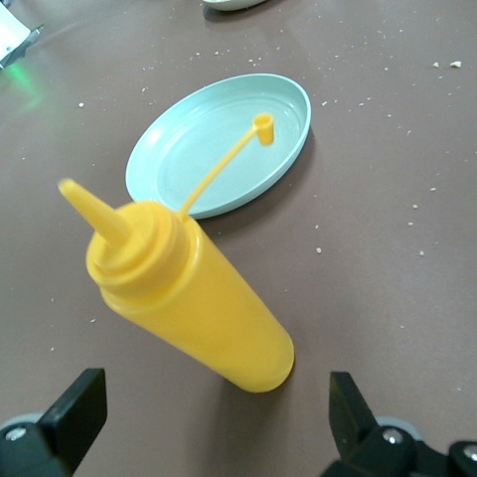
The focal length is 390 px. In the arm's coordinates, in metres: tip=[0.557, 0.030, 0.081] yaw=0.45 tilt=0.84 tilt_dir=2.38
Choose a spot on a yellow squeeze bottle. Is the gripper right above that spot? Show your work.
Yellow squeeze bottle: at (186, 299)
Spot straight below the gripper: (283, 423)
Offset right in the image ≈ 0.004 m
Offset up in the image ≈ 0.017 m
Image right, in the arm's axes = (cos(yaw), sin(yaw)) = (cos(0.45), sin(0.45)) = (0.900, 0.435)
Image up, in the arm's axes = (-sin(yaw), cos(yaw)) = (-0.435, 0.900)
Move = offset right × image right + offset up × image up = 0.004 × (0.900, 0.435) + 0.017 × (-0.435, 0.900) = (-0.004, 0.017) m
Goal = tip + move = (0.557, 0.030) + (-0.004, 0.017) = (0.553, 0.047) m
Length of the move = √((-0.004)² + 0.017²) = 0.017 m
Lined up (within 0.02 m)? 0.017 < 0.02, so yes
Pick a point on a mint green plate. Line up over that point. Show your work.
Mint green plate: at (216, 139)
Spot straight below the gripper: (283, 423)
Offset right in the image ≈ -0.053 m
Offset up in the image ≈ 0.286 m
Image right, in the arm's axes = (cos(yaw), sin(yaw)) = (cos(0.45), sin(0.45)) = (0.900, 0.435)
Image up, in the arm's axes = (-sin(yaw), cos(yaw)) = (-0.435, 0.900)
Move = offset right × image right + offset up × image up = -0.053 × (0.900, 0.435) + 0.286 × (-0.435, 0.900) = (-0.172, 0.234) m
Goal = tip + move = (0.557, 0.030) + (-0.172, 0.234) = (0.385, 0.264) m
Length of the move = √((-0.172)² + 0.234²) = 0.290 m
Lined up before the move (within 0.02 m)? 0.290 ≥ 0.02, so no
